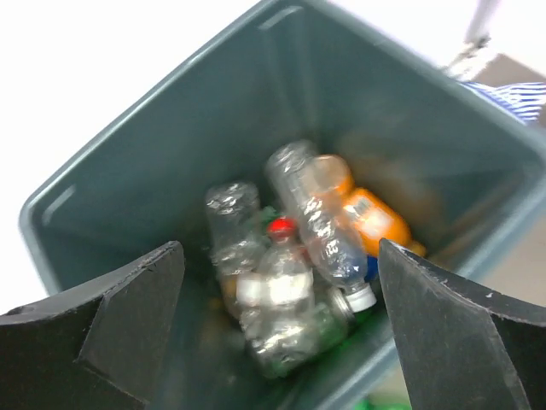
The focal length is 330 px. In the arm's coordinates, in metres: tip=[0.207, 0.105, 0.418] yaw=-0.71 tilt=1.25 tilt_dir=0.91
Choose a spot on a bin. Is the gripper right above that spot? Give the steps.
Bin: at (296, 70)
Spot straight below the gripper: (320, 306)
Gap right in the image ≈ -0.005 m
Gap up in the image ≈ 0.225 m
Image right, in the arm's axes = (cos(yaw), sin(yaw)) = (cos(-0.71), sin(-0.71)) = (0.758, -0.652)
Image up, in the arm's axes = (-sin(yaw), cos(yaw)) = (0.652, 0.758)
Move = gap right × image right + gap up × image up = -0.005 × (0.758, -0.652) + 0.225 × (0.652, 0.758) = (0.143, 0.174) m
Target = tip + move = (0.207, 0.105) + (0.143, 0.174) = (0.350, 0.279) m
Length of the move = √(0.143² + 0.174²) = 0.225 m
Lined up (within 0.02 m)? 0.225 ≥ 0.02, so no
